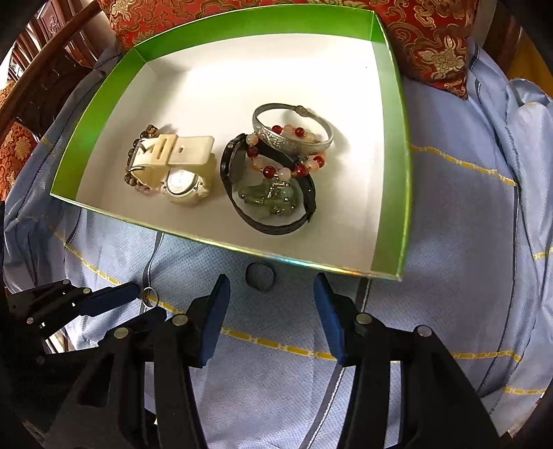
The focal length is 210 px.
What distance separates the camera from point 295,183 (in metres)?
0.143

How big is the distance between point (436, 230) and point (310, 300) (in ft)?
0.344

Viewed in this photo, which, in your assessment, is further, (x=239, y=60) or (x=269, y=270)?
(x=239, y=60)

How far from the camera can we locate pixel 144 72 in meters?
0.188

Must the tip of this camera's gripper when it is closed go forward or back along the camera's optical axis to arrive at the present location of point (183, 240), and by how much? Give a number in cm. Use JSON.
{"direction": "forward", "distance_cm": 3.0}

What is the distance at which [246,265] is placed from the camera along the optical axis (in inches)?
5.73

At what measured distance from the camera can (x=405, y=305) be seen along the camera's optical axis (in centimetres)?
11.6

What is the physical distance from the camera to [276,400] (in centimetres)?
11.6

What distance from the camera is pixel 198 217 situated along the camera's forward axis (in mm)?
157

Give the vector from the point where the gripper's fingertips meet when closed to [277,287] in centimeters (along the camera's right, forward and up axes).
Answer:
(0.2, 0.9, -0.5)

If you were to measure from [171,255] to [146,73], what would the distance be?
248mm

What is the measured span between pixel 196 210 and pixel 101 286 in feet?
0.481

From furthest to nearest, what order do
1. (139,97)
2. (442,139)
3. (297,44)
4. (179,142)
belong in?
(139,97), (297,44), (442,139), (179,142)

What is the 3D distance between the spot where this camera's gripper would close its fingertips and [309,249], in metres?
0.031

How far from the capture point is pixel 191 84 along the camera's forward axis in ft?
0.655

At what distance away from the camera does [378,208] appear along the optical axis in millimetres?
133

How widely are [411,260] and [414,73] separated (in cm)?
18.8

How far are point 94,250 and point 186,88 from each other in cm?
21.6

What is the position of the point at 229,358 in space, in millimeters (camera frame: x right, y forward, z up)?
(-32, 131, -98)

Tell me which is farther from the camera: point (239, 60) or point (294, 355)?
point (239, 60)

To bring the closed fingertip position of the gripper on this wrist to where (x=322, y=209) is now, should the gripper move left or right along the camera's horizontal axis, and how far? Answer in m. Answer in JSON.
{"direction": "right", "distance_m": 0.032}

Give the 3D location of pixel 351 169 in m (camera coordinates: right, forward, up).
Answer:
(0.057, 0.143, 0.040)

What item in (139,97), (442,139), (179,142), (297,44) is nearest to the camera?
(179,142)

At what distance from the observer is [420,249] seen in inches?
4.79

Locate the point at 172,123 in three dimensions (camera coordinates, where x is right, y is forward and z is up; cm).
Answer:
(-10.6, 18.9, 10.7)

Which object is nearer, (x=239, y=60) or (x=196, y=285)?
(x=196, y=285)

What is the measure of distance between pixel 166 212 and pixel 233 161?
7.8 cm
